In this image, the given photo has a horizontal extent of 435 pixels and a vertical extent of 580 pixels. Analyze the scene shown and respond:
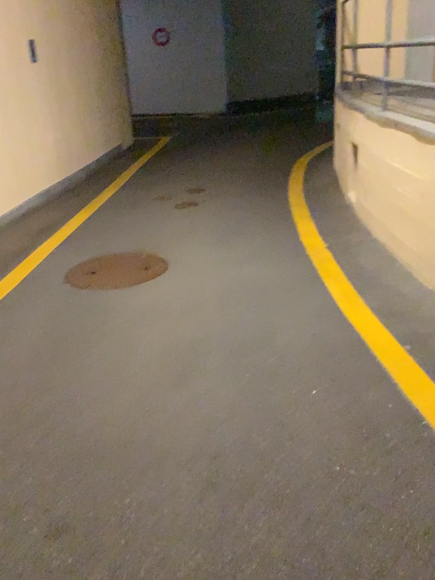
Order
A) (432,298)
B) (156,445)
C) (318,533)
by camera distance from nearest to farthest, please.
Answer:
(318,533) < (156,445) < (432,298)

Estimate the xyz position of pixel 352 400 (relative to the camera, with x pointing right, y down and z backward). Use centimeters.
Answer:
(58, 47, -252)

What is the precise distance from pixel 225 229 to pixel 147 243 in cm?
68

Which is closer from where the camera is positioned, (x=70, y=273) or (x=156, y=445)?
(x=156, y=445)

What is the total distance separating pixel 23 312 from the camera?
12.2ft

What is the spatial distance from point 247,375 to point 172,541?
41.0 inches

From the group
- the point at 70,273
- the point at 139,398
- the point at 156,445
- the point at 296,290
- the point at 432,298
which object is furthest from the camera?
the point at 70,273

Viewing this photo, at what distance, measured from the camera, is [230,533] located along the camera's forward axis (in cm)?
186

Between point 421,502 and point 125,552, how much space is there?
97 cm

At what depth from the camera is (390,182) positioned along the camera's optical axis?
398cm

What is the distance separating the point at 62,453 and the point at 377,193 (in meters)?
3.02

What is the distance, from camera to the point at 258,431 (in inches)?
93.0

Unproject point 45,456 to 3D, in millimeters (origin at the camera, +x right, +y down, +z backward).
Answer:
(-679, 656, -2298)

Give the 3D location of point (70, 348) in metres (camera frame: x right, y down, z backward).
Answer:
(-0.80, 0.32, -3.19)

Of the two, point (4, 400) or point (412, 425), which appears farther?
point (4, 400)

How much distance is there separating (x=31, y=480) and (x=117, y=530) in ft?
1.49

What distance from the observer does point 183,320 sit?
11.2 feet

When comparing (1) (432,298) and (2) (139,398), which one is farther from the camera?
(1) (432,298)

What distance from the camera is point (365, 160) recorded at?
4452mm

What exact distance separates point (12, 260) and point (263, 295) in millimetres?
2157

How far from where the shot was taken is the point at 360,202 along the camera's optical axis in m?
4.74

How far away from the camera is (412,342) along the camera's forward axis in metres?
2.94

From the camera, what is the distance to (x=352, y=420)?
2388mm
